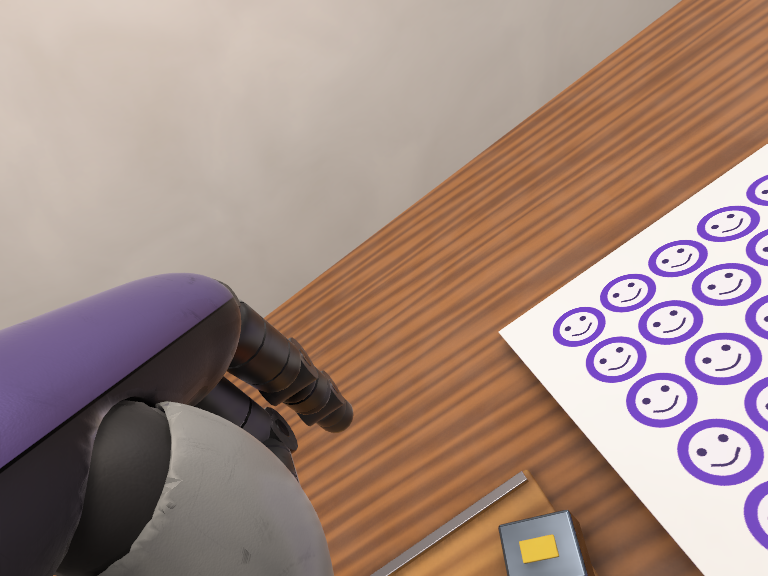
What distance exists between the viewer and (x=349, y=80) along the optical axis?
1395mm

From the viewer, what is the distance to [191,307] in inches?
6.65

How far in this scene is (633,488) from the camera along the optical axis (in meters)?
0.386

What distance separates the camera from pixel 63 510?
9.6 centimetres

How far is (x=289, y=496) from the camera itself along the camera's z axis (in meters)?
0.133

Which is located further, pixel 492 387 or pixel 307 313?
pixel 307 313

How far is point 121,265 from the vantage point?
146.8cm

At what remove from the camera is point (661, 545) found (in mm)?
397

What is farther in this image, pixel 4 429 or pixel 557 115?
pixel 557 115

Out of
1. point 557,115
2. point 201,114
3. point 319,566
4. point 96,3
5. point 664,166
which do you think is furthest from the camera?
point 201,114

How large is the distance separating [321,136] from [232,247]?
1.384 feet

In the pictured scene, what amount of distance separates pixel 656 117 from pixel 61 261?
4.738 ft

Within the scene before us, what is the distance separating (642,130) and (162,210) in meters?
1.202

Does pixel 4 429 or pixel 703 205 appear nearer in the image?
pixel 4 429

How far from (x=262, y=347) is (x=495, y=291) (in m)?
0.460

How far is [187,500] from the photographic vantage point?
114 mm

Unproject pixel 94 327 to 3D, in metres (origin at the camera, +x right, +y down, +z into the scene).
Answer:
(-0.072, 0.010, 0.129)

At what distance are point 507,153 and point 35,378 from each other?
801 millimetres

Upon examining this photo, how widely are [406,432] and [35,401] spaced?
0.519m

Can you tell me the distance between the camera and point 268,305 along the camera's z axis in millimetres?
1693

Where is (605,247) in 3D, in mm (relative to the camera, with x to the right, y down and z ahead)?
(258, -47, 603)

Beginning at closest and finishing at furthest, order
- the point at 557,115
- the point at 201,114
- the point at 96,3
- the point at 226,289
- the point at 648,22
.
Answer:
1. the point at 226,289
2. the point at 557,115
3. the point at 96,3
4. the point at 201,114
5. the point at 648,22

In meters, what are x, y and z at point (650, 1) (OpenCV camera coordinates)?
(0.797, -0.857, 1.548)
